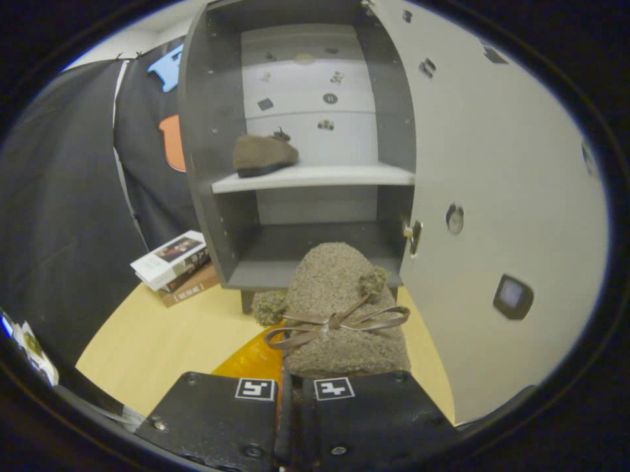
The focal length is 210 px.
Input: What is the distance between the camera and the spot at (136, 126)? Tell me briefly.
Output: 57.8 centimetres, roughly.
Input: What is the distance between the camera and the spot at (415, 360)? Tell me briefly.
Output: 31.6 centimetres, roughly.
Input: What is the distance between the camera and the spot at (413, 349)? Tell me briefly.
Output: 34.4 centimetres, roughly.
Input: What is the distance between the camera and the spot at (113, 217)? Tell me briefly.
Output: 64.1 centimetres, roughly.
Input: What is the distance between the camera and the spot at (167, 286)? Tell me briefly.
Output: 43.4 centimetres, roughly.
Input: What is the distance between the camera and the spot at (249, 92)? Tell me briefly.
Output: 43.4 centimetres, roughly.
